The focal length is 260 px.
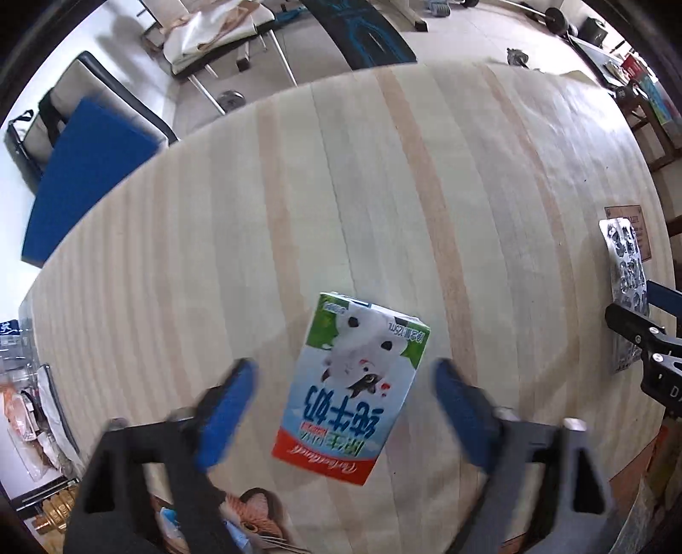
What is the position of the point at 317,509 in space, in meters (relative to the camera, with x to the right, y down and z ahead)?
(-0.018, 0.154, 0.134)

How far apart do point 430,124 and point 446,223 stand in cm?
6.9

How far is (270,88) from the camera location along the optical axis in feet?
3.141

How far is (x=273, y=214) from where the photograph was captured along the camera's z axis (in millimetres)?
145

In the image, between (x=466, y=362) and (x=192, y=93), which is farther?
(x=192, y=93)

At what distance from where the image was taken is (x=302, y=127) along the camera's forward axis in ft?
0.475

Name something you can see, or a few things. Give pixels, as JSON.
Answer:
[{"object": "milk carton", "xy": [356, 388]}]

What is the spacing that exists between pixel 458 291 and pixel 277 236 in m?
0.105

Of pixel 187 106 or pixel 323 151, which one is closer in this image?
pixel 323 151

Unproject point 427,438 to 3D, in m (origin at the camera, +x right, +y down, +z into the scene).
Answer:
(0.049, 0.087, 0.128)

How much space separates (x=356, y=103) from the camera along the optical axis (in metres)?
0.141

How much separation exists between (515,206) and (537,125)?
83 mm

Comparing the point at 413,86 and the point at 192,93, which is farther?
the point at 192,93

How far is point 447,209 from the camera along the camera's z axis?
13.2 cm

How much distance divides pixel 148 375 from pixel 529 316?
0.875ft

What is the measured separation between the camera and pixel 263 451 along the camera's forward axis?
5.54 inches

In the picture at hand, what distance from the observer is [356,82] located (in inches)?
5.54

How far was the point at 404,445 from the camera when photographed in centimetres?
13.0
